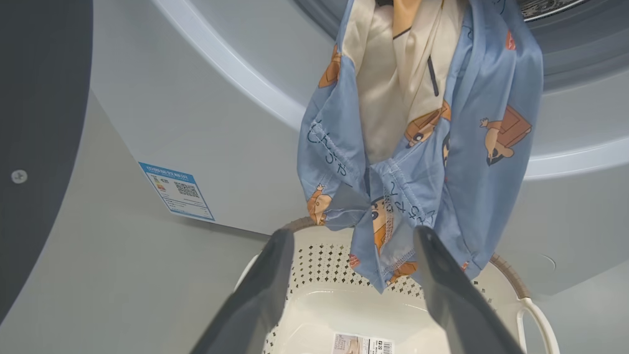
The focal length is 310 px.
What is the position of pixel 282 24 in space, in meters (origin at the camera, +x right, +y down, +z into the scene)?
(-0.022, -0.110, 0.233)

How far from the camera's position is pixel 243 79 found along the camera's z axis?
259 millimetres

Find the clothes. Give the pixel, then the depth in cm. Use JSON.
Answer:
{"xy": [479, 151], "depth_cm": 21.4}

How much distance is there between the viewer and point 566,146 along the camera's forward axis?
235 millimetres

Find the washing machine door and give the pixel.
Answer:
[12, 119]

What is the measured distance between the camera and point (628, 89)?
0.19 meters

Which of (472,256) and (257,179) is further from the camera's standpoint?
(257,179)

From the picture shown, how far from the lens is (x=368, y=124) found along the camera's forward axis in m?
0.24

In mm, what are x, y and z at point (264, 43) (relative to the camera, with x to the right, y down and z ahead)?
(-36, -100, 244)

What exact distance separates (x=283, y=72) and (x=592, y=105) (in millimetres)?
235

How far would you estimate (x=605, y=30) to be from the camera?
0.18 metres

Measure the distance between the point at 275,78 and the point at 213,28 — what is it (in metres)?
0.06

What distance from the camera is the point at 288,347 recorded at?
13.87 inches

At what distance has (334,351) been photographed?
357 mm

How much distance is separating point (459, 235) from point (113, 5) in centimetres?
30.8

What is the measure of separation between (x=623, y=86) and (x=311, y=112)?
21.9cm

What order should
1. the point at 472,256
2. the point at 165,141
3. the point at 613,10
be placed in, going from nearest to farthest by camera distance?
the point at 613,10
the point at 472,256
the point at 165,141

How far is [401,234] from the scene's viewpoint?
0.778ft

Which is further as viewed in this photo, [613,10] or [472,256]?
[472,256]
